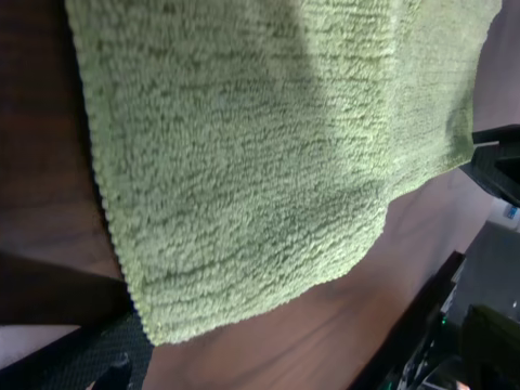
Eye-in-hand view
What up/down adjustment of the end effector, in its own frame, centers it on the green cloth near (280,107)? Move 50 millimeters up.
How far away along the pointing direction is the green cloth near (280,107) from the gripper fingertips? Roughly 35 millimeters ahead of the tips.
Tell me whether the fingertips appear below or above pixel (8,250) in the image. The fingertips appear below pixel (8,250) in the image.
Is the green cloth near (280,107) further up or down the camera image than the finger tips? The green cloth near (280,107) is further up in the camera image.
